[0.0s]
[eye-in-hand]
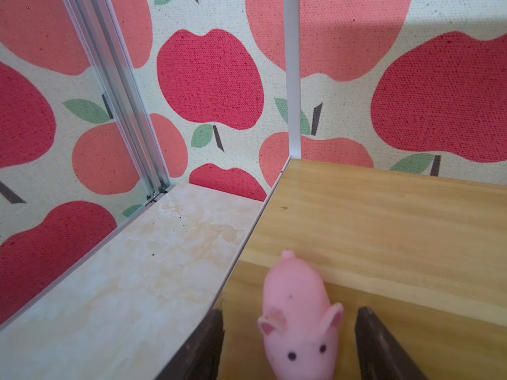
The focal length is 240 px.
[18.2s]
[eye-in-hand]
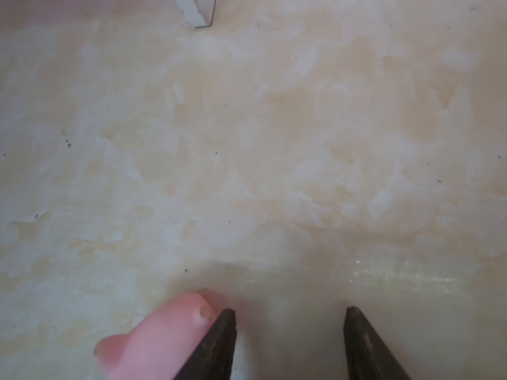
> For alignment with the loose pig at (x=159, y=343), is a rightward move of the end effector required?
no
